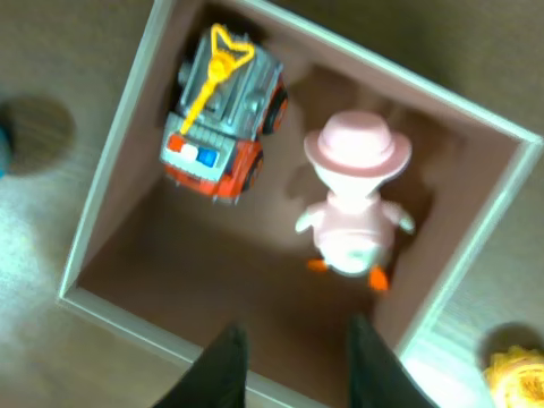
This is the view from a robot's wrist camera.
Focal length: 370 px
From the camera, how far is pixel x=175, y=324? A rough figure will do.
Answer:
0.24 metres
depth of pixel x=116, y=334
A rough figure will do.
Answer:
0.33 metres
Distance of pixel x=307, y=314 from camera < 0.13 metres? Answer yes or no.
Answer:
no
